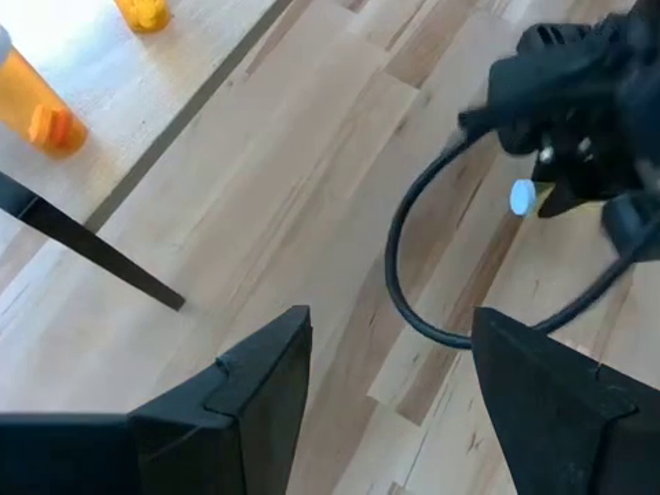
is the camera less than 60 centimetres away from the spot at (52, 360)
Yep.
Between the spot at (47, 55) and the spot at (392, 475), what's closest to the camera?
The spot at (47, 55).
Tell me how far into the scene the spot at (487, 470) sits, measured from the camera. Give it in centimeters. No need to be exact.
Approx. 30 centimetres.
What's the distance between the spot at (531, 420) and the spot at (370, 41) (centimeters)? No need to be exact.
Approx. 40 centimetres.
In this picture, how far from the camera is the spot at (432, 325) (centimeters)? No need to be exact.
Approx. 33 centimetres.
